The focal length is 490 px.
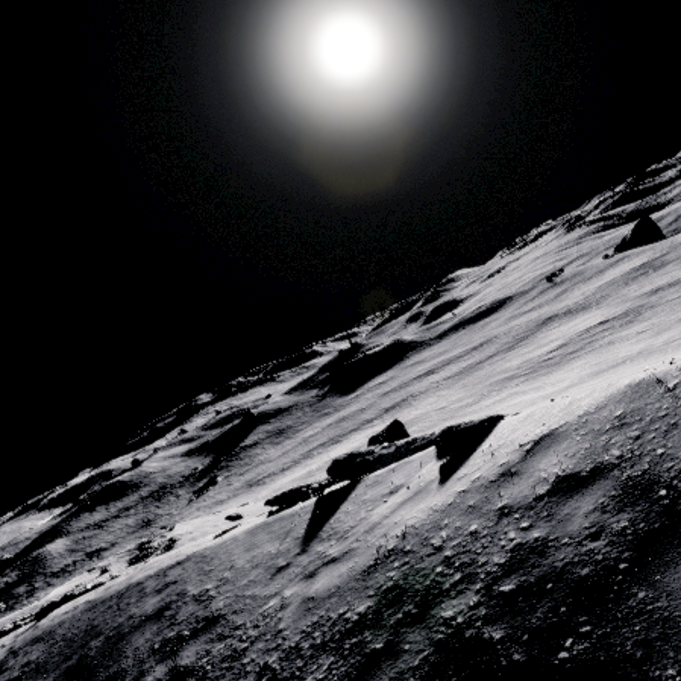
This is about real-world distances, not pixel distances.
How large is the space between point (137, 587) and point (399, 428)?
668 inches

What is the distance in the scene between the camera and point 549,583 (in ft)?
11.2

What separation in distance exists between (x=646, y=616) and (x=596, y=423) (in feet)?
7.83

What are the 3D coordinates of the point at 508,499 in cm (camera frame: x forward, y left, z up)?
(471, -172, -164)

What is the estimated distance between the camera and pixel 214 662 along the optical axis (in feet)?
20.0

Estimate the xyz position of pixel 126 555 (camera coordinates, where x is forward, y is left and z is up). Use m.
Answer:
(37.90, 16.25, -16.72)

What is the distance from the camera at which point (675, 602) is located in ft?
8.73

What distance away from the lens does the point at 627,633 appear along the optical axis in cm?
270

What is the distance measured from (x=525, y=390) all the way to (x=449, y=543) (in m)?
36.6

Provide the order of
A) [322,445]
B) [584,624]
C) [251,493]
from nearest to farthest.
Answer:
[584,624] < [251,493] < [322,445]

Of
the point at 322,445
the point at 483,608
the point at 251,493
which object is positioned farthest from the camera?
the point at 322,445

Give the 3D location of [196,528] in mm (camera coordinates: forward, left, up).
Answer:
(31756, 9238, -12365)

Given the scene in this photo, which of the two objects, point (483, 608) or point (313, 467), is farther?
point (313, 467)

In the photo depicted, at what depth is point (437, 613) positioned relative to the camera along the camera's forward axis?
156 inches

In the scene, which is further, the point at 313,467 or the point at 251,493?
the point at 251,493

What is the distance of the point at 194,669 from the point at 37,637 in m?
10.1

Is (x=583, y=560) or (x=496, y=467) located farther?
(x=496, y=467)

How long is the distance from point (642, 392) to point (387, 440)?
21.8 meters

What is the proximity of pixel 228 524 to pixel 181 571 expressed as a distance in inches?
828

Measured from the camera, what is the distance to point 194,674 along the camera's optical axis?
20.2 feet

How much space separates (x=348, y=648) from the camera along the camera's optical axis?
14.5 ft

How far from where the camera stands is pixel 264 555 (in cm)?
872

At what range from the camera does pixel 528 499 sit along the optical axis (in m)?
4.47
